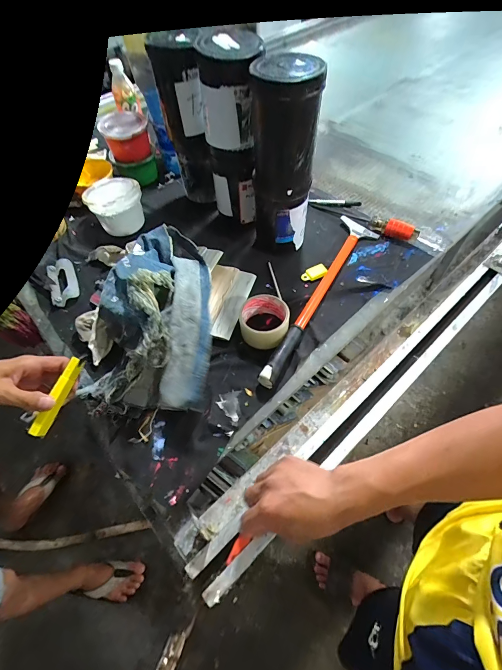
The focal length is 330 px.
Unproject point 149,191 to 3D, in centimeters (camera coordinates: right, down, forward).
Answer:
(-27.8, -39.3, 89.3)

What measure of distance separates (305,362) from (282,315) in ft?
0.33

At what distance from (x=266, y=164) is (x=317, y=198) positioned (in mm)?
293

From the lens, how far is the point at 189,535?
0.43 metres

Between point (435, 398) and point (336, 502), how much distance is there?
1.31m

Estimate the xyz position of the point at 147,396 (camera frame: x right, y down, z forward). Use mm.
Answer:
(-162, 96, 512)

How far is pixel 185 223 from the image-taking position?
0.84 m

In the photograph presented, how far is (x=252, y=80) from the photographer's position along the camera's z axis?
50.5 cm

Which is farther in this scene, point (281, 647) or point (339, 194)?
point (281, 647)

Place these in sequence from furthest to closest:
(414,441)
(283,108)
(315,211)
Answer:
(315,211) → (283,108) → (414,441)

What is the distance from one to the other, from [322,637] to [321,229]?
1218 mm

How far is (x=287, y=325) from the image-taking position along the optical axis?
1.866 ft

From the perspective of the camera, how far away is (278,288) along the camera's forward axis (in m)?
0.66

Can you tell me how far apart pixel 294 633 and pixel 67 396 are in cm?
110.4

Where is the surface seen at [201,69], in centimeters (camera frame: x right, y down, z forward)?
(-8.5, -45.2, 55.7)

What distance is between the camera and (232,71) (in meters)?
0.53

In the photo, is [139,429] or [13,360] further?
[139,429]

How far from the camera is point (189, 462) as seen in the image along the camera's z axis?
479mm

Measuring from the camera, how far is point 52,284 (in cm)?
67.6

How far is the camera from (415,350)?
0.55 m

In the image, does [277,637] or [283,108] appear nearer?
[283,108]

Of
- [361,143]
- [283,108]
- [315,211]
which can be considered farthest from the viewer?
[361,143]

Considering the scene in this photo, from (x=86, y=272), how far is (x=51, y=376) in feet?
1.07
